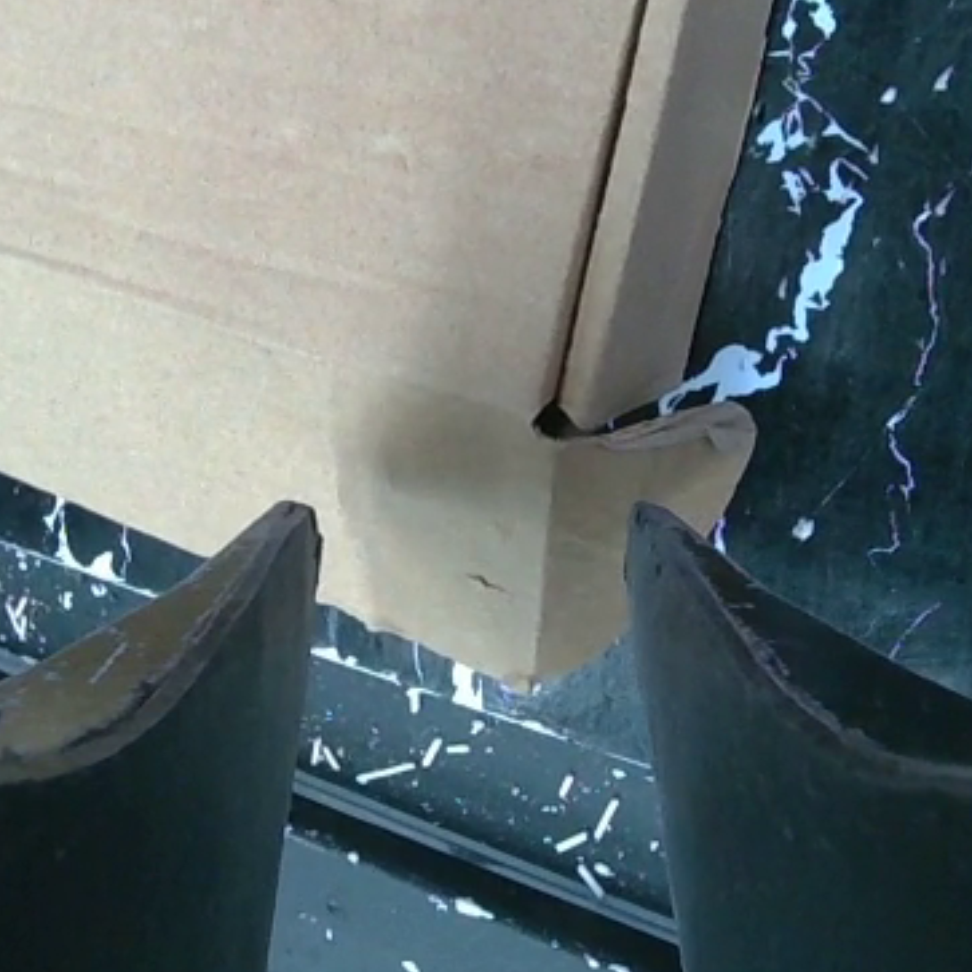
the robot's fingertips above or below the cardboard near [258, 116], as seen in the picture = below
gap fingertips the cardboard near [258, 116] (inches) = 2.8
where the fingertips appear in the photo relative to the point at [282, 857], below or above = above
